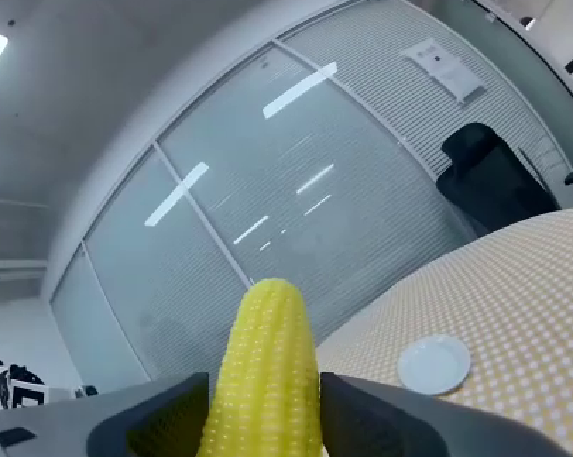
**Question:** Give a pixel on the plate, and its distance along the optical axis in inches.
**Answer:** [432, 367], 10.9 in

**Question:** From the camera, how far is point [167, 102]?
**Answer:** It's roughly 55.0 in from the lens.

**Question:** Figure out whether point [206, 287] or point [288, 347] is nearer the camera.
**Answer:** Point [288, 347], I think.

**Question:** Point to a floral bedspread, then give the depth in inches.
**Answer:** The camera can't see the floral bedspread from here.

